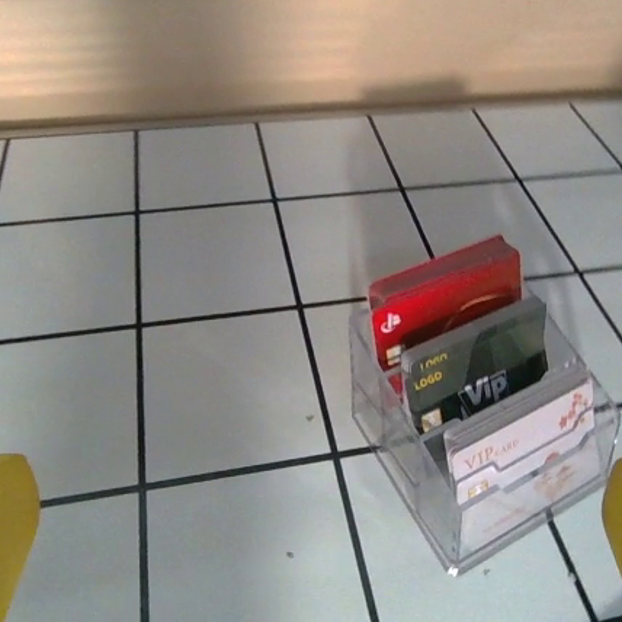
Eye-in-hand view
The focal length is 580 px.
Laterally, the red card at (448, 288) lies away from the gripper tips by 6.5 cm right.
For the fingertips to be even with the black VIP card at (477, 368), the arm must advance 16.4 cm.
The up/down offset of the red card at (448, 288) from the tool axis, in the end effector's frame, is 5.9 cm down.
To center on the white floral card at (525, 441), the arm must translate right.
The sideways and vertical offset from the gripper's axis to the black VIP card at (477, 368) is 7.9 cm right and 9.3 cm down.
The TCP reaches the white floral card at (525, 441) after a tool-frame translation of 9.9 cm right, 11.7 cm down and 13.9 cm forward.
